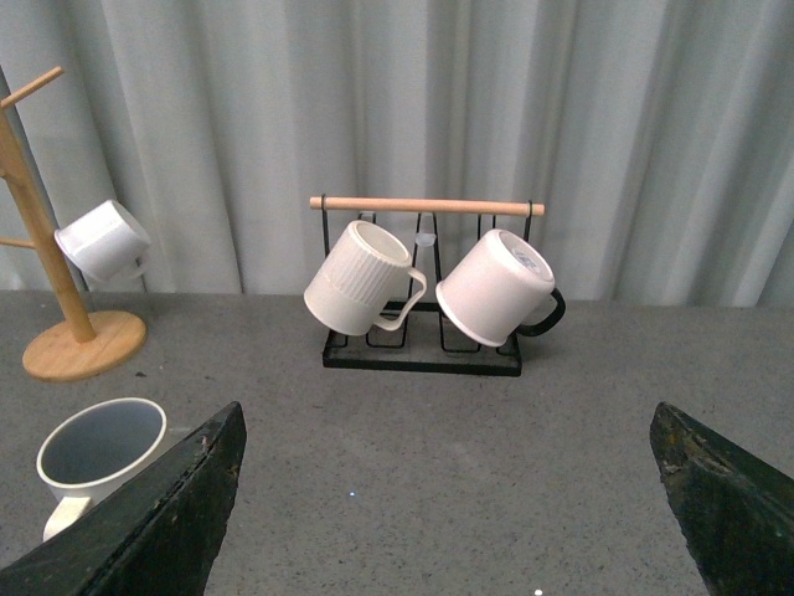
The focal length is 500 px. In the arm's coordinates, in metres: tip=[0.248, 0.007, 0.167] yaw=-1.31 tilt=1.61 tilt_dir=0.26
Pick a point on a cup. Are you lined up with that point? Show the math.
Cup: at (97, 448)
Where the gripper would land, going straight down: below the image
Offset right in the image ≈ -0.245 m
Offset up in the image ≈ 0.203 m
Image right, in the arm's axes = (cos(yaw), sin(yaw)) = (cos(-1.31), sin(-1.31)) = (0.258, -0.966)
Image up, in the arm's axes = (-sin(yaw), cos(yaw)) = (0.966, 0.258)
Move = offset right × image right + offset up × image up = -0.245 × (0.258, -0.966) + 0.203 × (0.966, 0.258) = (0.133, 0.289) m
New position = tip + move = (0.248, 0.007) + (0.133, 0.289) = (0.381, 0.296) m
Distance to move = √(0.133² + 0.289²) = 0.318 m
Lined up (within 0.02 m)? 0.318 ≥ 0.02, so no
